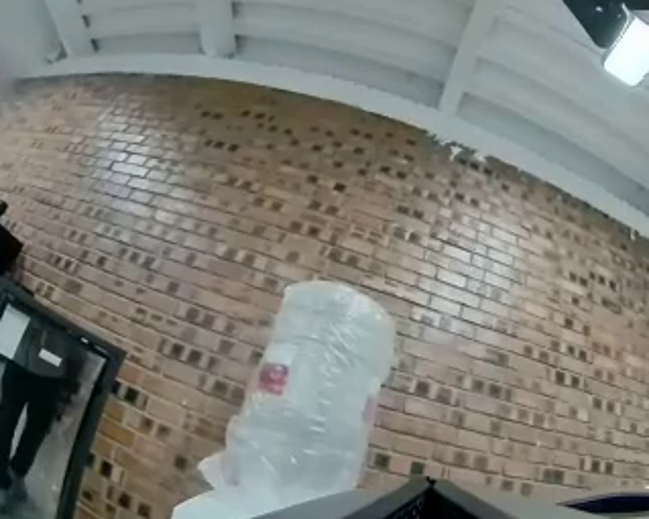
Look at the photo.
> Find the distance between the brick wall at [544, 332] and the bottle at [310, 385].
About 89.2 centimeters
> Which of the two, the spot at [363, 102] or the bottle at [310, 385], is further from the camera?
The spot at [363, 102]
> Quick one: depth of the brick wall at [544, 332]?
About 88.3 centimeters
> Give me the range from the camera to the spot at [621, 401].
About 70.5 centimeters
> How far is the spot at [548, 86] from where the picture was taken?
About 132.1 centimeters
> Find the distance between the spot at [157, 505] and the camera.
About 68.7 centimeters
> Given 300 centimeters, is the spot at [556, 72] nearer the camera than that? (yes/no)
Yes
